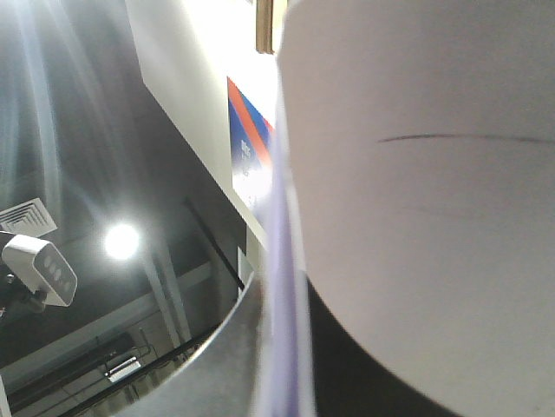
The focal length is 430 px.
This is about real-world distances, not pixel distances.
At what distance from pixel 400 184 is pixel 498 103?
0.140 ft

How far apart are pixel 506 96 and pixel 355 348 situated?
0.102 m

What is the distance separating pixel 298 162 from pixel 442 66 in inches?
2.39

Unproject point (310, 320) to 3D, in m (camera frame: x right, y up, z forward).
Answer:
(0.006, -0.026, 0.089)

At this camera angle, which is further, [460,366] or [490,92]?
[460,366]

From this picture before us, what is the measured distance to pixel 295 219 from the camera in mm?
179

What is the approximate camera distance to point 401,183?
164mm

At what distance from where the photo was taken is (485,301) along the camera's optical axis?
162 millimetres

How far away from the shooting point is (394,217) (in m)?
0.168

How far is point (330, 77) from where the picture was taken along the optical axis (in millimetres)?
148

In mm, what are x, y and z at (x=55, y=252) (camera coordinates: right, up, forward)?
(-200, -53, 390)

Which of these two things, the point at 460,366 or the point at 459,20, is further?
the point at 460,366

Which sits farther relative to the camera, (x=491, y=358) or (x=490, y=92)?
(x=491, y=358)

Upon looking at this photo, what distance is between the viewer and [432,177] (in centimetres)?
16.0

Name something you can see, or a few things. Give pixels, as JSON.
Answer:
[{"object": "ceiling vent", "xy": [26, 217]}, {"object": "round lamp", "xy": [121, 241]}, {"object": "wall poster", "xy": [251, 148]}]

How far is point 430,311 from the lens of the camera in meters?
0.171

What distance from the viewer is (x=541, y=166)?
14.5 centimetres

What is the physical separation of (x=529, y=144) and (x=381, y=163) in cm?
4.8
